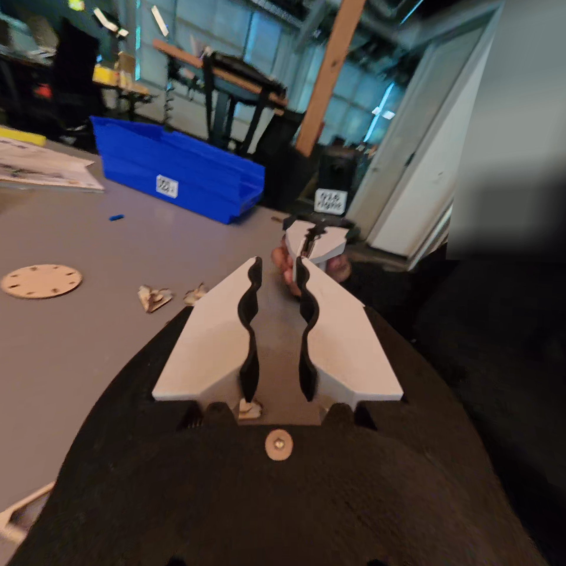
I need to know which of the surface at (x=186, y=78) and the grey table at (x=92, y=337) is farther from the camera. the surface at (x=186, y=78)
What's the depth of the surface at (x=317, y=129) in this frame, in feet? 8.3 ft
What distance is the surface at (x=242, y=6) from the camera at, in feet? 16.1 ft
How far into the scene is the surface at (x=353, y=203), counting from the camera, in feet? 13.2 ft
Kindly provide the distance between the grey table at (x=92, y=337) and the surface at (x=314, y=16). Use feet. 17.4 ft
